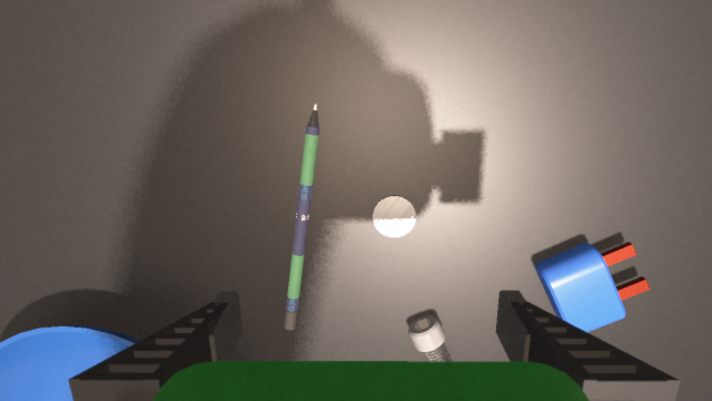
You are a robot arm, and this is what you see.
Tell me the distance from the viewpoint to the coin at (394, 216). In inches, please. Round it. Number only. 10
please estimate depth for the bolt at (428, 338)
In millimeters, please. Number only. 244
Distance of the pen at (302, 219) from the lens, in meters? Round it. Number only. 0.24
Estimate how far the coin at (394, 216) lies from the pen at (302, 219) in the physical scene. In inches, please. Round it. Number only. 2
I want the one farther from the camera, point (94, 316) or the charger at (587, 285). point (94, 316)
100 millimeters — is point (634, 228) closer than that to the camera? no
